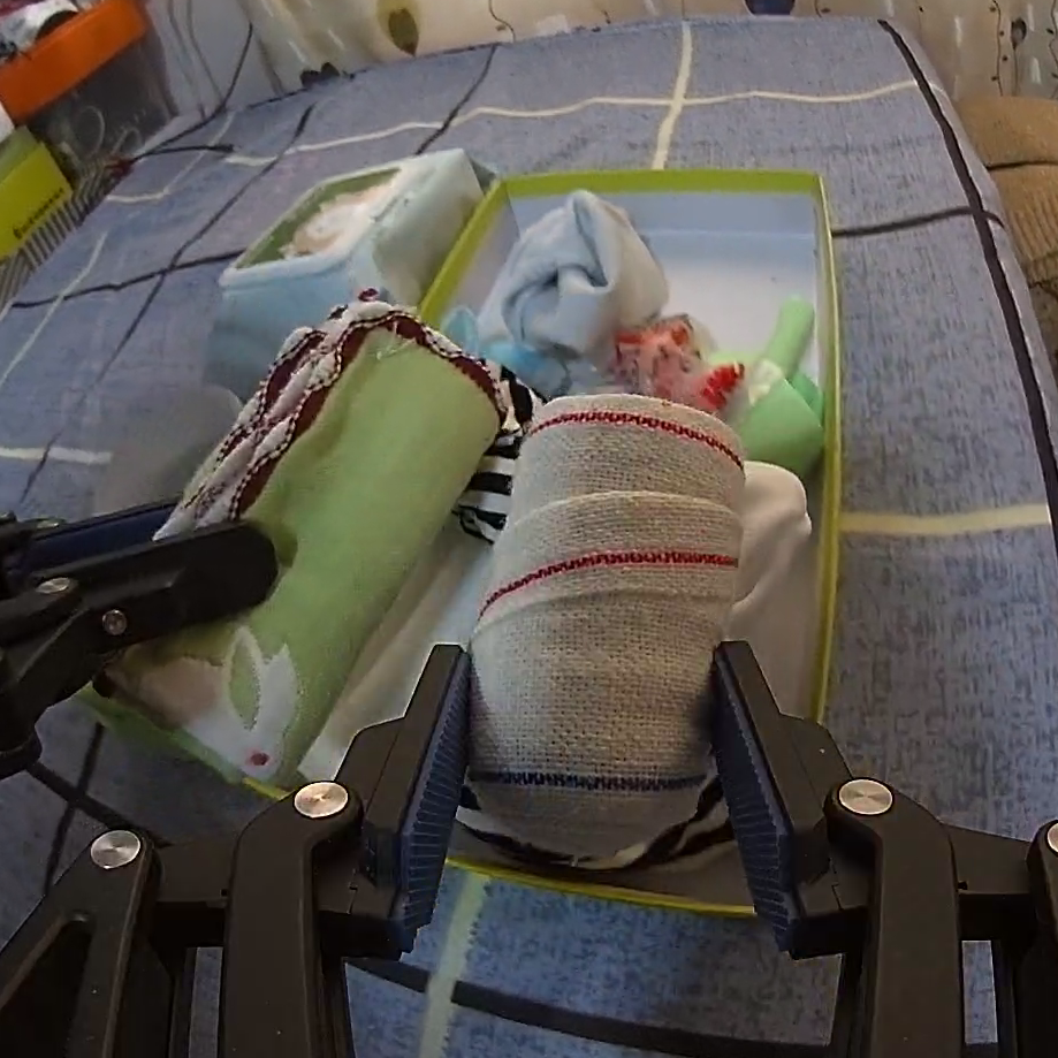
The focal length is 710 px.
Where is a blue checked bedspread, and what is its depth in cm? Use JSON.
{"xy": [945, 504], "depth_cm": 20.7}
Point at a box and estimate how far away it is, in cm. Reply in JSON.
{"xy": [824, 367], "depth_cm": 22.0}
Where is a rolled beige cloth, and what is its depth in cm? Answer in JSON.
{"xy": [617, 573], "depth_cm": 11.0}
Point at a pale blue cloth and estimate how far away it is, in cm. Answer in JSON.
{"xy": [577, 268], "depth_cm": 23.8}
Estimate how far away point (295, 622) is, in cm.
15.2
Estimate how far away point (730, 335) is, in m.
0.27
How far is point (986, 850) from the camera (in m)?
0.07
